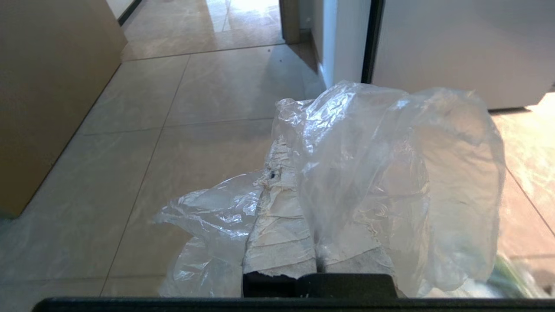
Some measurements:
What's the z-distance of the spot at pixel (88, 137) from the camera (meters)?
About 1.199m
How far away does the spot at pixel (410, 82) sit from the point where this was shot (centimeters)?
About 94.1cm
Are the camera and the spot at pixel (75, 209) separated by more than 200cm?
No
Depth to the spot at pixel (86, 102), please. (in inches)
About 51.3in
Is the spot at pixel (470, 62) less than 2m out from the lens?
Yes
